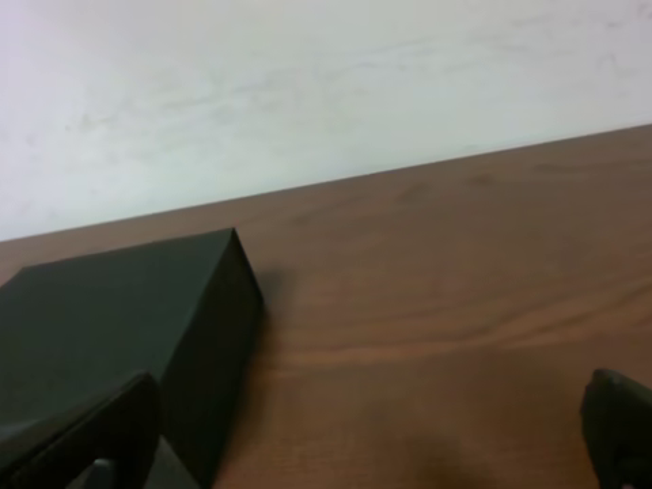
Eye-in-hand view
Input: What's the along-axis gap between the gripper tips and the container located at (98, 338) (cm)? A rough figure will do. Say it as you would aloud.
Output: Fifteen centimetres
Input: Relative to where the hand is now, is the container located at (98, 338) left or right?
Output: Left
